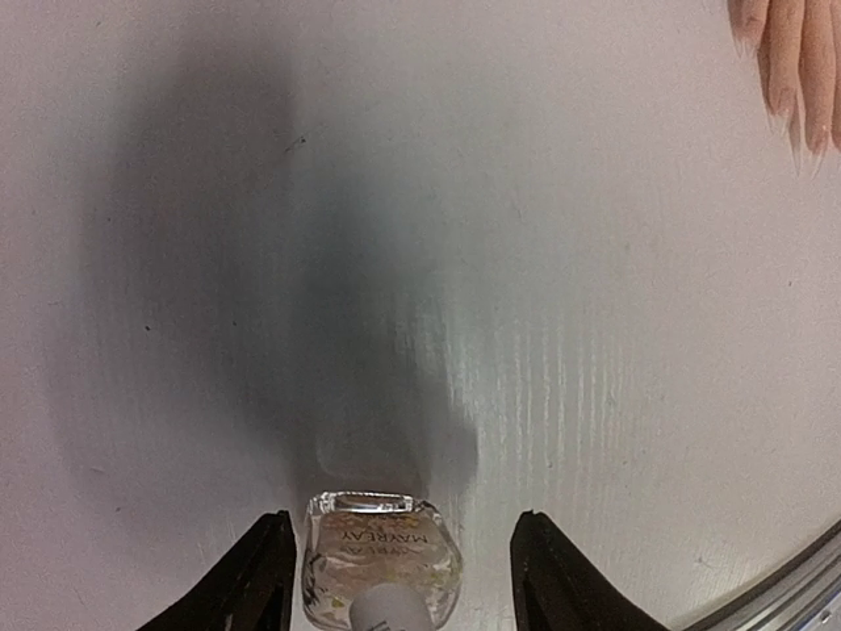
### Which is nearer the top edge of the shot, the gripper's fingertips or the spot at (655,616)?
the gripper's fingertips

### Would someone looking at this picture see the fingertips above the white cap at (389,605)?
yes

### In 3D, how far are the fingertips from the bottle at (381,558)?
1.0 cm

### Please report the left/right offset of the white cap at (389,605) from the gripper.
left: 0.4 cm

